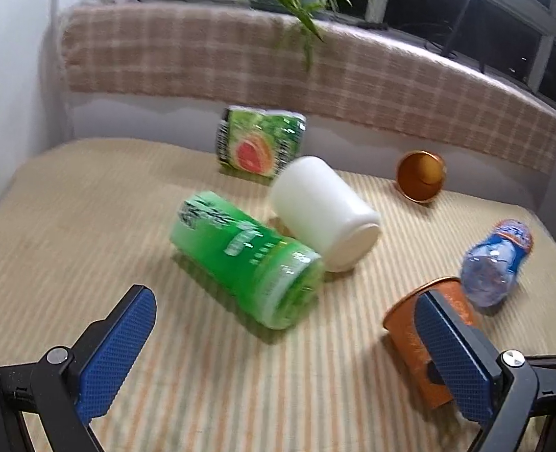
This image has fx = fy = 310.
Input: How far away does point <528, 84> sit from the point where this was shot?
Output: 1.053 m.
Input: Distance from camera: which is greater, the green bottle or point <356, 337>?
Output: Point <356, 337>.
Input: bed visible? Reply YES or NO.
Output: NO.
